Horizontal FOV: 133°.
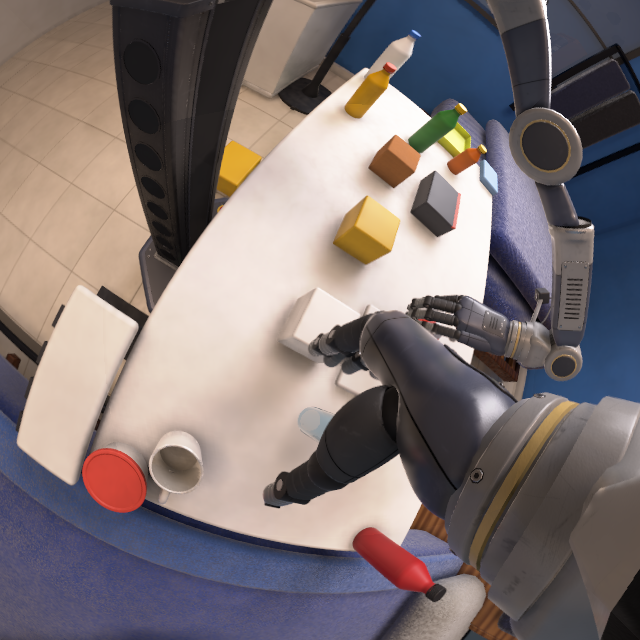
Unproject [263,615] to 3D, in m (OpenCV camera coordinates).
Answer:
(-0.143, 0.747, 0.398)

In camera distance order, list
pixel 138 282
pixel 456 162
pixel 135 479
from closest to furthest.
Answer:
pixel 135 479 < pixel 456 162 < pixel 138 282

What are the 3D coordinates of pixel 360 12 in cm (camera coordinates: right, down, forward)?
(21.0, -159.3, 77.2)

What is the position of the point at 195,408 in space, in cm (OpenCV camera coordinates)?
(-18.1, 12.8, 35.9)

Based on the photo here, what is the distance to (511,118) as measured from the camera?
53.05 inches

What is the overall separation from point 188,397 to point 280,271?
0.244 metres

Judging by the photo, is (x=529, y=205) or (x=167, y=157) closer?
(x=167, y=157)

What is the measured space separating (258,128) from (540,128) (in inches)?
59.12

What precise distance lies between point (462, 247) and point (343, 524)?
72.4 cm

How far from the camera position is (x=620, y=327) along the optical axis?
1.235 m

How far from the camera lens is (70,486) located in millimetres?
293

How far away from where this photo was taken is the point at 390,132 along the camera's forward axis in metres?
0.627

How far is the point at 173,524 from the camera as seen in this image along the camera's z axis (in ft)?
1.234

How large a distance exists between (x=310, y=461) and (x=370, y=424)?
0.043 metres

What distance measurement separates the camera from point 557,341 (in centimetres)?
29.0

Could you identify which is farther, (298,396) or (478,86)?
(478,86)

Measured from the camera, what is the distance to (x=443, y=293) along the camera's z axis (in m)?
0.604

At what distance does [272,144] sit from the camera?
1.281 metres

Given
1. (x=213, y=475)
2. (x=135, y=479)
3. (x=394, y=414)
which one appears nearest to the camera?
(x=394, y=414)

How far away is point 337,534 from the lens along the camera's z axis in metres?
0.417

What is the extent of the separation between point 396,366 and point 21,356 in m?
1.407

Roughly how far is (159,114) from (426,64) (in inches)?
85.97

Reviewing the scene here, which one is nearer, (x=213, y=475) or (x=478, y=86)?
(x=213, y=475)
